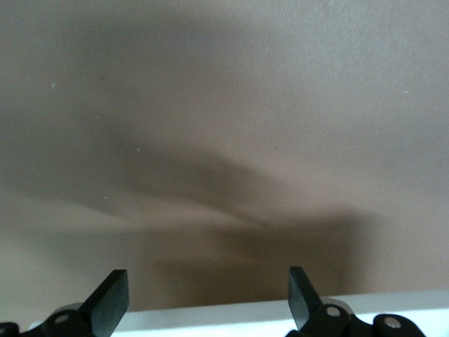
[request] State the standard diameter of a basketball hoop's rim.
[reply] A standard basketball rim is 18 inches, or about 46 centimetres, across on the inside.
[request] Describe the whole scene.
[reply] A plain, beige-grey surface fills most of the view, with soft brown shadows spread across its middle and lower parts. Along the bottom edge there is a bright white strip, and two black jointed gripper fingers reach up in front of it.
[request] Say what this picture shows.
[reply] Two black gripper fingers point toward a plain beige-grey surface with blurry brown shadows on it, with a bright white strip along the bottom.
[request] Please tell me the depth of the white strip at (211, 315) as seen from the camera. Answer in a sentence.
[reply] The distance between the camera and the white strip at (211, 315) comes out to 6.3 in.
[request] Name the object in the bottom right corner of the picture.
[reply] It is a black gripper finger with round metal screws or pins.
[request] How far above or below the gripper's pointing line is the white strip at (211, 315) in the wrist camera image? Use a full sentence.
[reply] For the arm to point straight at the white strip at (211, 315), its up/down shift in the gripper's own frame is 0.9 in down.
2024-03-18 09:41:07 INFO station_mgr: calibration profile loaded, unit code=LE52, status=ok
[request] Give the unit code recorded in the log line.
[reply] LE52
